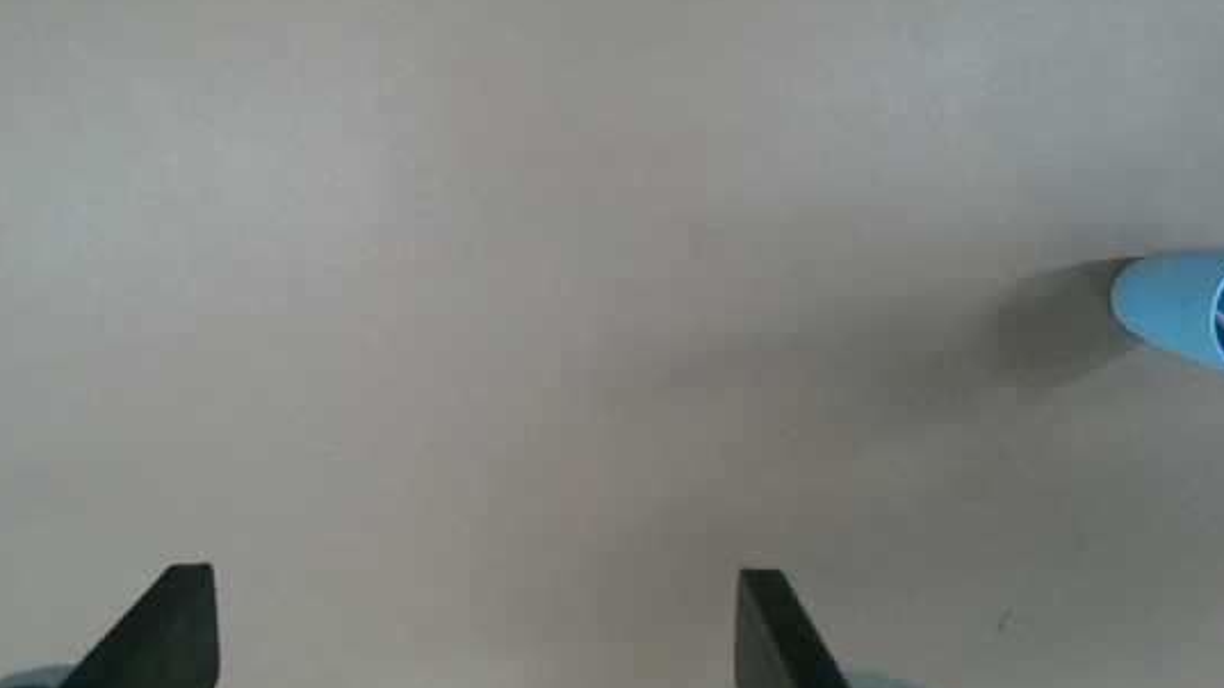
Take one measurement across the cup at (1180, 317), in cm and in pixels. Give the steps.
Physical size ≈ 6.7 cm
Edges: (1180, 251), (1180, 356)
Apparent size = 356 - 251 = 105 px
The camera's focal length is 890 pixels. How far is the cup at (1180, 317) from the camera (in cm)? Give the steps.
Distance = focal length * physical size / apparent size = 890 * 6.7 / 105 = 56.8 cm
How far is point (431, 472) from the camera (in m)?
0.61
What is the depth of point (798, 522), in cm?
62.3
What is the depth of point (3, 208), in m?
0.58
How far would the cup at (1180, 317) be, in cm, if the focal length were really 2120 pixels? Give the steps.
Distance = focal length * physical size / apparent size = 2120 * 6.7 / 105 = 135.3 cm
